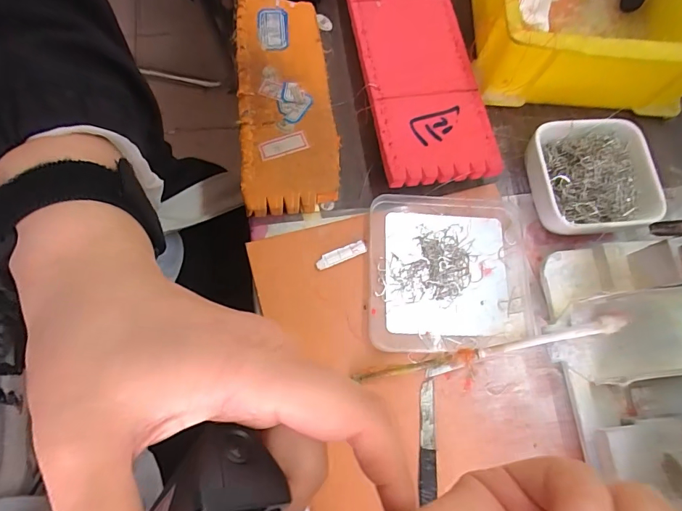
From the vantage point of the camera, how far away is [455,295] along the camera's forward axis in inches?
11.28

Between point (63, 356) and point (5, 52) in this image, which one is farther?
point (5, 52)

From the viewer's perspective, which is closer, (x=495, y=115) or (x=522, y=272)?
(x=522, y=272)

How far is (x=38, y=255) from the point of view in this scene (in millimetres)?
161

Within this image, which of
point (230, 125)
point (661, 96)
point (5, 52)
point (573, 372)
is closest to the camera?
point (5, 52)

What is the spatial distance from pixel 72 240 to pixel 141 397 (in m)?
0.071

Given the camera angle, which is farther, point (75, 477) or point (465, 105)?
point (465, 105)

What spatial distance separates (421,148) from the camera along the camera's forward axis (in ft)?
0.972

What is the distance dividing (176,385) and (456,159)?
23.5 cm

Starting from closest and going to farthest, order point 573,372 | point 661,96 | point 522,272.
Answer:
point 573,372, point 522,272, point 661,96

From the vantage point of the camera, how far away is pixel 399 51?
320 millimetres

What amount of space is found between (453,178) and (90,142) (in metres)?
0.216

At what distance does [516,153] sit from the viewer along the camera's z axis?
33.2 centimetres

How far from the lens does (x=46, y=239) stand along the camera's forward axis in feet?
0.529

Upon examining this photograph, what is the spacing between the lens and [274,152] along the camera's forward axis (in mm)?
302

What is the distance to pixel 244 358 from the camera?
0.139 metres

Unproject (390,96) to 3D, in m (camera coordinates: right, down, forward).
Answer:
(0.036, -0.115, 0.308)

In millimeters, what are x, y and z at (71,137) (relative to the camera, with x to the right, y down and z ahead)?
(-119, -52, 188)

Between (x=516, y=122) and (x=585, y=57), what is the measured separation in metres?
0.064

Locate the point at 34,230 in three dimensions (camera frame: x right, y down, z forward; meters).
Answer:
(-0.118, -0.010, 0.164)

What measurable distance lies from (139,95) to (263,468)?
20.4cm

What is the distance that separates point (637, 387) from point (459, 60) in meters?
0.252

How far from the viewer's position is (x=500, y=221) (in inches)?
12.03
